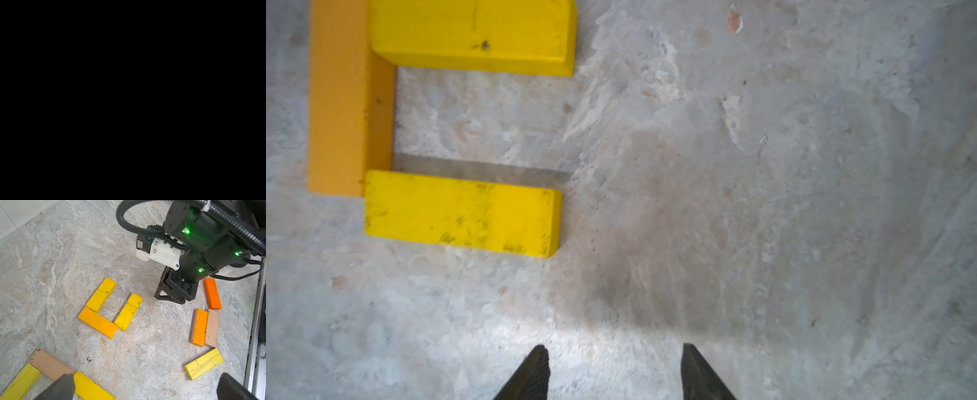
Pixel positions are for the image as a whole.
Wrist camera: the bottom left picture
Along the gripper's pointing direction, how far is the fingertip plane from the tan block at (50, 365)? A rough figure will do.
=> 5 in.
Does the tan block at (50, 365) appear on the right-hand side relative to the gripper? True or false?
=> False.
